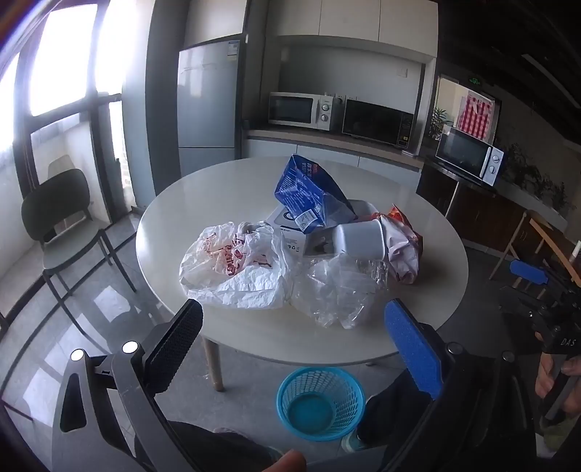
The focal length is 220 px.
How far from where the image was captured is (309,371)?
642 mm

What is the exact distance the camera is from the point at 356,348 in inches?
8.54

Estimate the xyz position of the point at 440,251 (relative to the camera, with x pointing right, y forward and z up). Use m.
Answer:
(0.299, 0.385, -0.024)

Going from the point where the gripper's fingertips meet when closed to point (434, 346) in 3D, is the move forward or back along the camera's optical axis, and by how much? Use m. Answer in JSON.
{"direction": "back", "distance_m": 0.066}

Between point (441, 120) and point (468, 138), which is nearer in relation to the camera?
point (468, 138)

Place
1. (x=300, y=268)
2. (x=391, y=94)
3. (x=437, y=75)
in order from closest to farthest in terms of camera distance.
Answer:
1. (x=300, y=268)
2. (x=437, y=75)
3. (x=391, y=94)

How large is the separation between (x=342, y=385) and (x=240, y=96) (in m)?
1.605

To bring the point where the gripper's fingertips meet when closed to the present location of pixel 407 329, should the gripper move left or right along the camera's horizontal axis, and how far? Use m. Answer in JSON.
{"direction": "right", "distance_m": 0.049}

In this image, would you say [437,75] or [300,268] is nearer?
[300,268]

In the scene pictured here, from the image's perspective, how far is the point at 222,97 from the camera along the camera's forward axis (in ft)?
3.806

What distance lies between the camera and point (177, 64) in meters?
1.090

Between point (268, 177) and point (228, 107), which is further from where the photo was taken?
point (228, 107)

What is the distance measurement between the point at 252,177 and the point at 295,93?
1.016 metres

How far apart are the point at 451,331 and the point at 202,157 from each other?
1982 millimetres

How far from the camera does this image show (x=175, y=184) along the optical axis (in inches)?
21.60

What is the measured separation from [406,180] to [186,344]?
1373 mm

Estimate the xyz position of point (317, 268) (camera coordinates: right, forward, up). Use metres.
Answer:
(0.026, 0.238, -0.031)

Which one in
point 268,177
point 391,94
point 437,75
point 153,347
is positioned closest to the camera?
point 153,347

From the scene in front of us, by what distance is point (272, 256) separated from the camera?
0.249 m

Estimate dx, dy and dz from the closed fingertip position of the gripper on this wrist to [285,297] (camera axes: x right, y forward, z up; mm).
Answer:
(-7, 82, -21)

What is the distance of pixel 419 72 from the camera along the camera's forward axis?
113.0 centimetres

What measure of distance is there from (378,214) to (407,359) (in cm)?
27.4

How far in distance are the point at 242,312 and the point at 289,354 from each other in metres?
0.076

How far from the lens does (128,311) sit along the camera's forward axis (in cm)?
95.8

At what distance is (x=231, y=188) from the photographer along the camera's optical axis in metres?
0.546

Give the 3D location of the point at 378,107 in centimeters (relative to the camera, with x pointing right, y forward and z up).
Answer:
(52.0, 112.4, 81.1)

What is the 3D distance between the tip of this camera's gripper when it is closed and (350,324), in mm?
127
